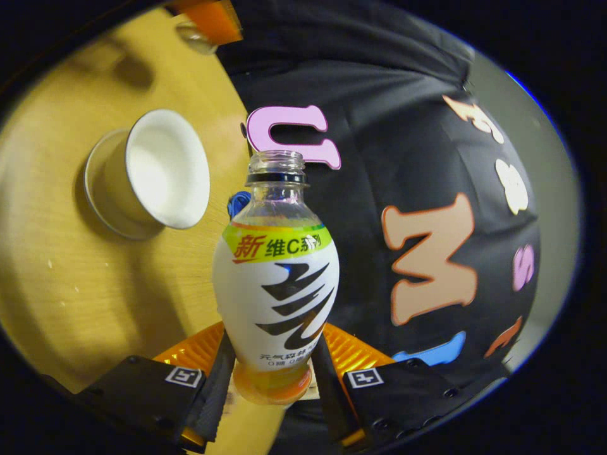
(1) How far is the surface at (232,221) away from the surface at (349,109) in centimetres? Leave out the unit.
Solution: 89.7
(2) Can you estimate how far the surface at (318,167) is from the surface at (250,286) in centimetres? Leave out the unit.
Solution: 67.8
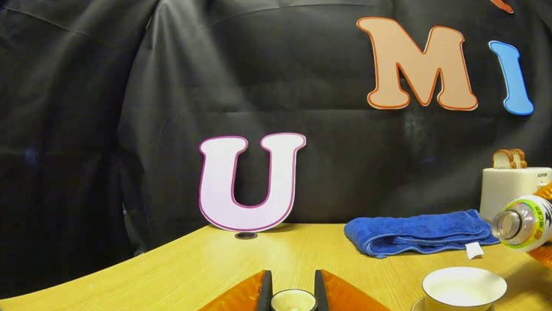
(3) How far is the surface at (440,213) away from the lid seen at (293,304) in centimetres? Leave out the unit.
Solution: 73.3
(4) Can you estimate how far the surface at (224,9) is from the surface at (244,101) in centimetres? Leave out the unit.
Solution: 46.9
